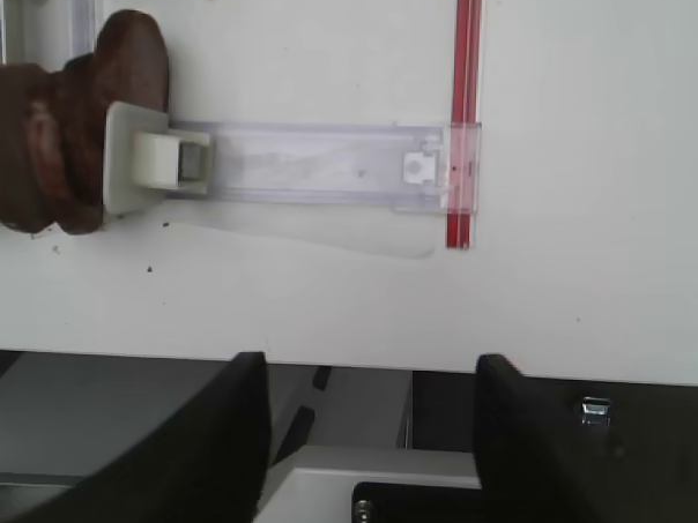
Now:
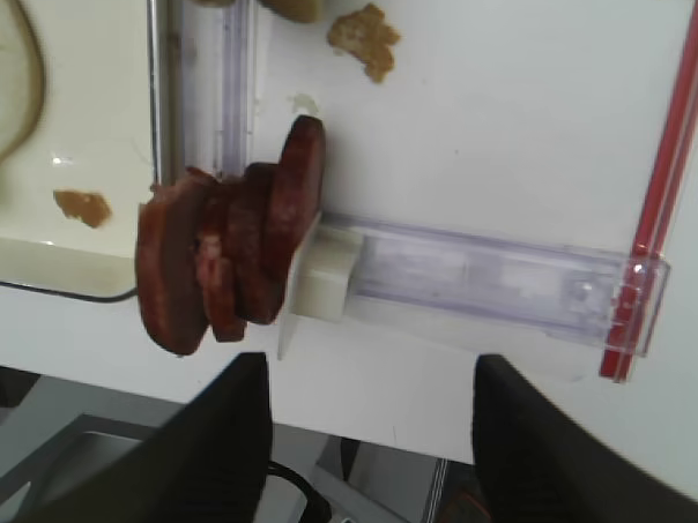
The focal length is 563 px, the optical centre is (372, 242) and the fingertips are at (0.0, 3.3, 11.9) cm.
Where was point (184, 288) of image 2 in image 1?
[12, 151]
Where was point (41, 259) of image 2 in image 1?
out of view
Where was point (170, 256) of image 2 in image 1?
out of view
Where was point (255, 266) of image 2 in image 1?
[82, 125]
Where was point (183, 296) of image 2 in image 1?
[11, 159]
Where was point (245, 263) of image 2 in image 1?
[73, 124]
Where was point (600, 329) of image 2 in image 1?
[436, 197]
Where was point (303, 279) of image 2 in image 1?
[132, 144]
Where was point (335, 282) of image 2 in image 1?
[163, 143]
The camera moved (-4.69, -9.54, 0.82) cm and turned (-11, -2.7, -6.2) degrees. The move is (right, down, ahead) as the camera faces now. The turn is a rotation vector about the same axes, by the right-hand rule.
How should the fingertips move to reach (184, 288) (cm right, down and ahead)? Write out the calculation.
Same point in image 1: (12, 151)
Lens distortion: small
Corrected for the turn = (12, 151) rotated by (11, 2.7, 6.2) degrees = (47, 1)
Shift in y = 1 - 288 = -287 px
Pixels from centre = 1 - 242 = -241 px
Depth = (focal length * move down - pixels from centre * move ahead) / shift = (563 * (-9.54) - (-241) * 0.82) / (-287) = (-5371.02 - (-197.62)) / (-287) = -5173.4 / (-287) = 18.0 cm
Right of the camera = (x - centre x) * depth / focal length = (184 - 372) * 18.0 / 563 = -6.0 cm
Down from the camera = (y - centre y) * depth / focal length = (288 - 242) * 18.0 / 563 = 1.5 cm
Offset = (right, down, depth) - fingertips = (-6.0, 1.5, 18.0) - (0.0, 3.3, 11.9) = (-6.0, -1.8, 6.1) cm
Would closing now pinch that exact spot? no
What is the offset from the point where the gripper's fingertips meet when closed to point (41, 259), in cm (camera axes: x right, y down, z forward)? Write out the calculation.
Same point in image 1: out of view, so can't triangulate
Depth ~ 24.5 cm
Right of the camera = (x - centre x) * depth / focal length = (41 - 372) * 24.5 / 563 = -14.4 cm
Down from the camera = (y - centre y) * depth / focal length = (259 - 242) * 24.5 / 563 = 0.7 cm
Offset = (right, down, depth) - fingertips = (-14.4, 0.7, 24.5) - (0.0, 3.3, 11.9) = (-14.4, -2.6, 12.6) cm
Would closing now pinch that exact spot? no
